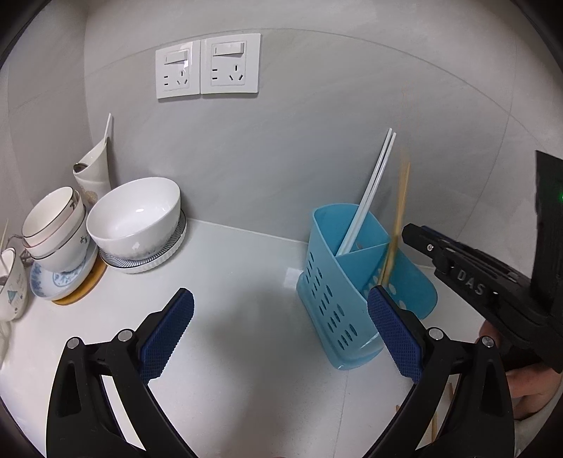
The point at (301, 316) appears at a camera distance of 27.7 cm.
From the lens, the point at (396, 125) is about 22.5 cm away.
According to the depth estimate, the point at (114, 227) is 32.5 cm from the camera.
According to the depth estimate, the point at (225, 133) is 28.5 cm from the camera.
